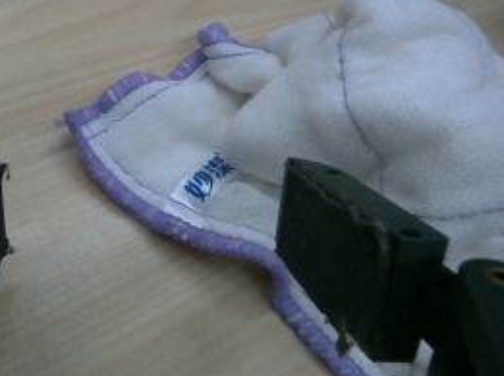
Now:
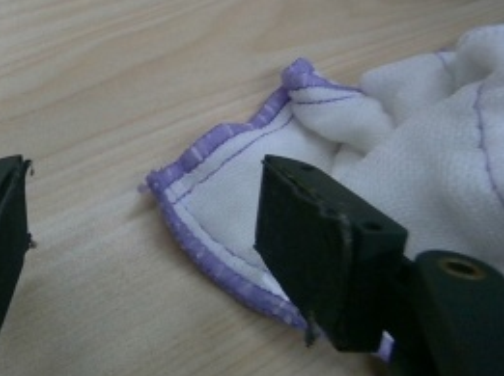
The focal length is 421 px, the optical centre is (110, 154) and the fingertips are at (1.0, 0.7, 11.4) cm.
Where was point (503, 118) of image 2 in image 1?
[357, 54]
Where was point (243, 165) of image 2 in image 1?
[155, 108]
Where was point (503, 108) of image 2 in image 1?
[358, 46]
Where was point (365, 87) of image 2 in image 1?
[268, 45]
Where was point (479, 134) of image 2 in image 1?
[340, 67]
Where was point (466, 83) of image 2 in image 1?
[336, 29]
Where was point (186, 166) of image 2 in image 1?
[103, 108]
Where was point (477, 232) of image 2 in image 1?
[338, 151]
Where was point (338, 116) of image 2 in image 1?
[242, 68]
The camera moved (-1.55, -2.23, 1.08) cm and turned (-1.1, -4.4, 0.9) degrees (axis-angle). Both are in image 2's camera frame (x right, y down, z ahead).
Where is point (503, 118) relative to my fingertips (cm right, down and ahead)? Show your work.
In image 1: (357, 54)
Lens distortion: small
With the camera's turn undone = (357, 54) rotated by (1.1, 4.4, -0.9) degrees = (402, 36)
Parallax in x = 402 - 503 = -101 px
Pixels from centre = 402 - 110 = 292 px
Depth = (focal length * move right - pixels from centre * move ahead) / parallax = (421 * (-1.55) - 292 * 1.08) / (-101) = (-652.55 - 315.36) / (-101) = -967.91 / (-101) = 9.6 cm
Right of the camera = (x - centre x) * depth / focal length = (503 - 110) * 9.6 / 421 = 9.0 cm
Down from the camera = (y - centre y) * depth / focal length = (118 - 154) * 9.6 / 421 = -0.8 cm
From the fingertips = (right, down, depth) - fingertips = (9.0, -0.8, 9.6) - (1.0, 0.7, 11.4) = (8.0, -1.5, -1.8) cm
Between the fingers? no
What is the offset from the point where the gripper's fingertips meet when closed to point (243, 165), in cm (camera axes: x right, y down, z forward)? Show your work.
In image 1: (155, 108)
Lens distortion: small
With the camera's turn undone = (155, 108) rotated by (1.1, 4.4, -0.9) degrees = (187, 98)
Parallax in y = 98 - 165 = -67 px
Pixels from centre = 98 - 154 = -56 px
Depth = (focal length * move down - pixels from centre * move ahead) / parallax = (421 * (-2.23) - (-56) * 1.08) / (-67) = (-938.83 - (-60.48)) / (-67) = -878.35 / (-67) = 13.1 cm
Right of the camera = (x - centre x) * depth / focal length = (243 - 110) * 13.1 / 421 = 4.1 cm
Down from the camera = (y - centre y) * depth / focal length = (165 - 154) * 13.1 / 421 = 0.3 cm
From the fingertips = (right, down, depth) - fingertips = (4.1, 0.3, 13.1) - (1.0, 0.7, 11.4) = (3.1, -0.4, 1.7) cm
Between the fingers? no
